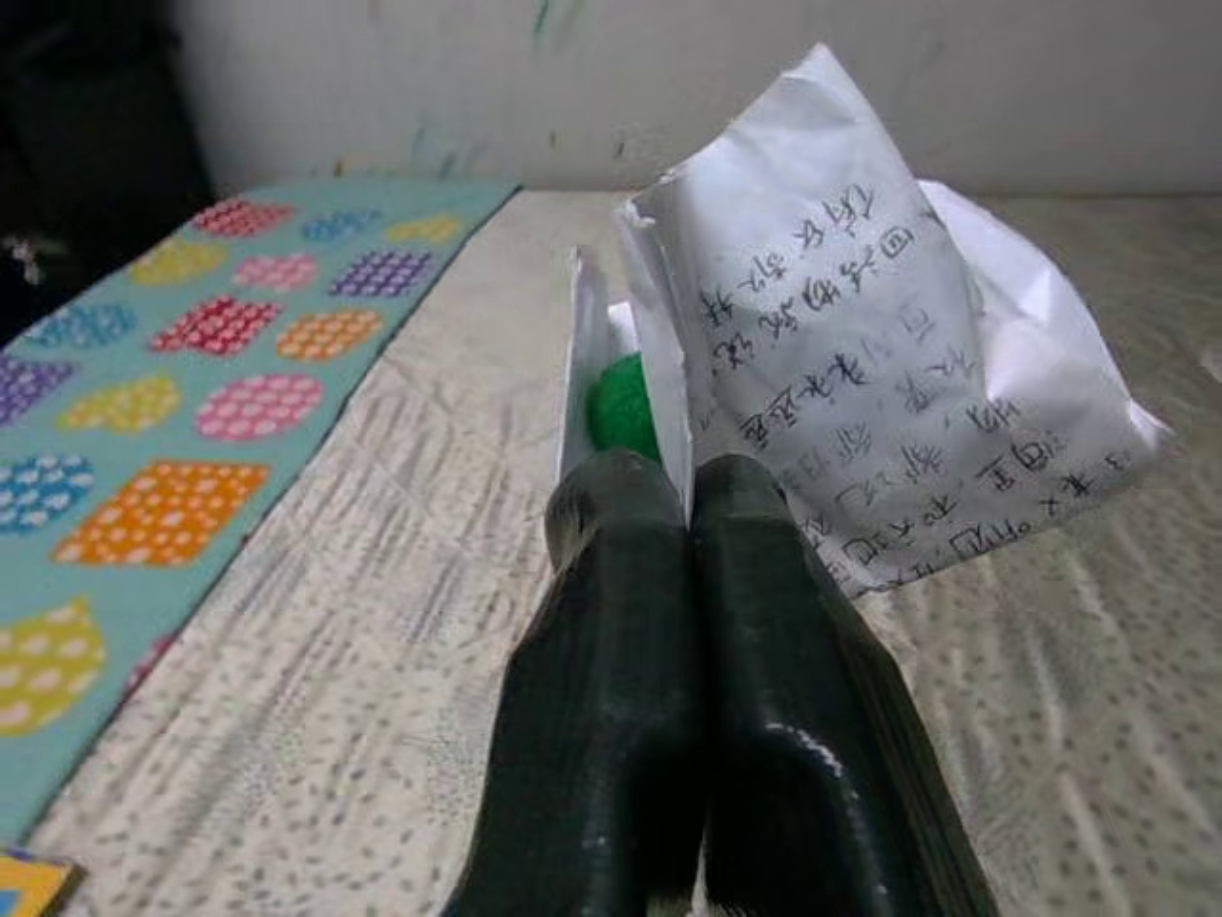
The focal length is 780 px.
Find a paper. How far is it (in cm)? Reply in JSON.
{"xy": [881, 342], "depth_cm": 11.6}
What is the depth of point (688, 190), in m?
0.117
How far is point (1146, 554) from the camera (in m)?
0.599
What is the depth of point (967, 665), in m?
0.519
